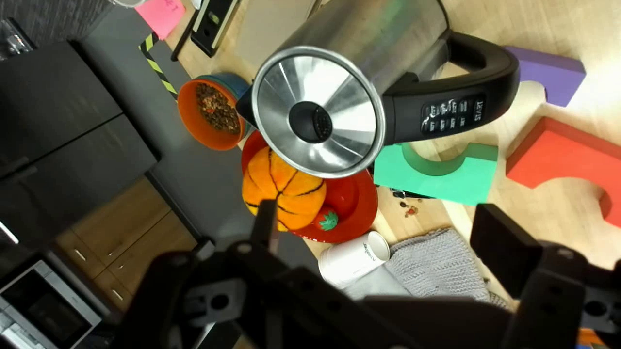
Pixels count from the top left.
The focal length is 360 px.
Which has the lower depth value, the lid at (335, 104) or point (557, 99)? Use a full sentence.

Weighing the lid at (335, 104) against point (557, 99) for camera distance, the nearer is the lid at (335, 104).

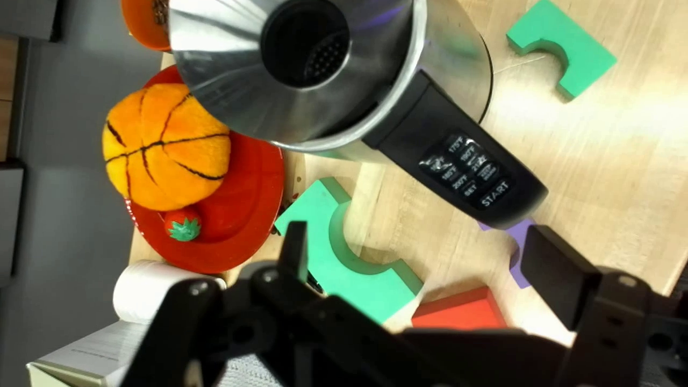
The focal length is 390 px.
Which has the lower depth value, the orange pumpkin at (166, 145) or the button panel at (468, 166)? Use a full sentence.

Weighing the orange pumpkin at (166, 145) against the button panel at (468, 166) for camera distance, the nearer is the button panel.

